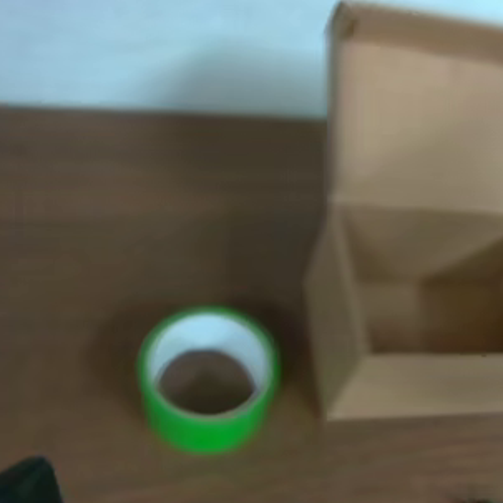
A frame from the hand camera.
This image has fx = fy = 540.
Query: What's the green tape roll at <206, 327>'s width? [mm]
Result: ~89mm
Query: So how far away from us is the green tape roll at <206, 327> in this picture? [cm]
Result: ~39.3cm
